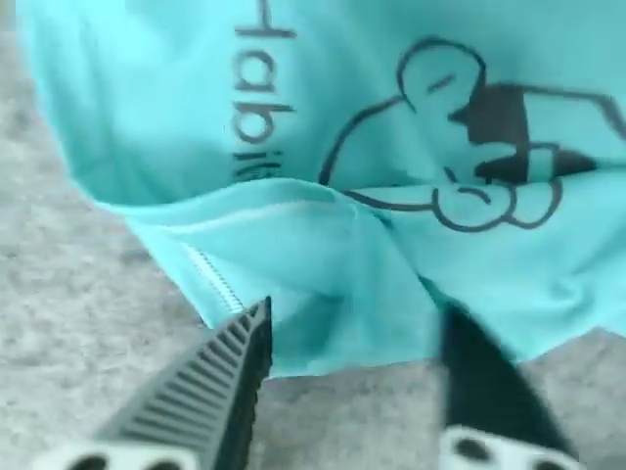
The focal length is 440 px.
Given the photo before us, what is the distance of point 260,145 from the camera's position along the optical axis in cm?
13.7

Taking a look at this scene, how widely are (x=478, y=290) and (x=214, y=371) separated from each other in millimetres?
96

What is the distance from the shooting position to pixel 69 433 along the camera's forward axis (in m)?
0.212

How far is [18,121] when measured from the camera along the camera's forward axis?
0.479 feet

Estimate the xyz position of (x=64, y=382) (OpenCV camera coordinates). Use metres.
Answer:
(-0.108, 0.067, 0.202)

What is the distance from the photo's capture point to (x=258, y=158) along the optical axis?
0.138 metres

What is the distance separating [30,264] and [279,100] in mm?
121

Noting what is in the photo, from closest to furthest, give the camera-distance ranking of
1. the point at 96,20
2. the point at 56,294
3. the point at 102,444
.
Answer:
the point at 102,444 → the point at 96,20 → the point at 56,294

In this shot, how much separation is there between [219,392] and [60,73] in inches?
3.99

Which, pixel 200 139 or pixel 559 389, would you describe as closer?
pixel 200 139

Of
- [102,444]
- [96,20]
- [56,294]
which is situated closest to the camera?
[102,444]

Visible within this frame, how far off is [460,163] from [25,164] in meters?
0.147

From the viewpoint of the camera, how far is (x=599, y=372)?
7.85 inches

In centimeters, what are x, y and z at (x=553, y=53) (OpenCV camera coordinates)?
(7.7, -5.5, 13.7)

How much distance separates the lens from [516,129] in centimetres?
14.1

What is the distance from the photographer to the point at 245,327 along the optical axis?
0.381 feet

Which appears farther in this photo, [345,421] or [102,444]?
[345,421]

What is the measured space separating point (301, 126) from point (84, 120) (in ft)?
0.211

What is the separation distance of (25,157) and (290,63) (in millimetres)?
97

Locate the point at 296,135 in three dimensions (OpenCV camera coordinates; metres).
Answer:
(-0.002, -0.030, 0.137)

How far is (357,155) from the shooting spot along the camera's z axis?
0.141m

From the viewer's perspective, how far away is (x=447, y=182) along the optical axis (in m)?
0.143
